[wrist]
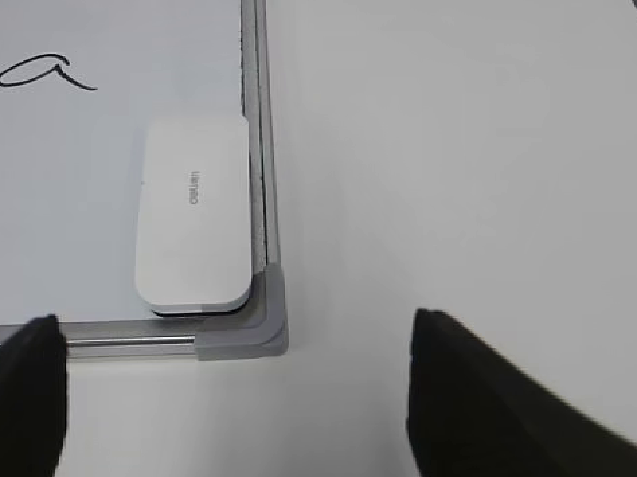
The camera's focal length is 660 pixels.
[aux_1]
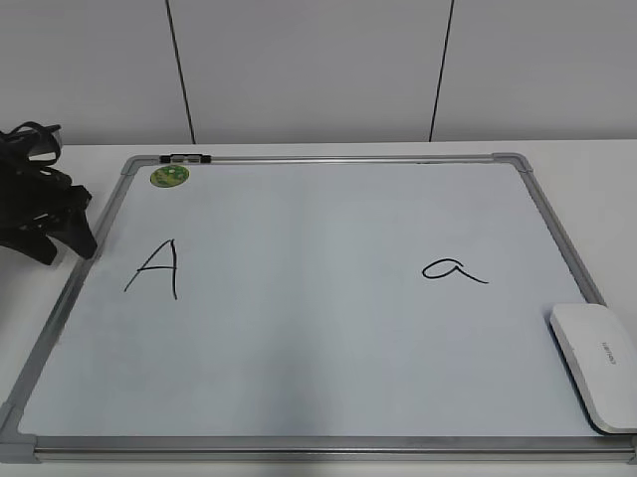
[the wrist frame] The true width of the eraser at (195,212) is 6.0 cm.
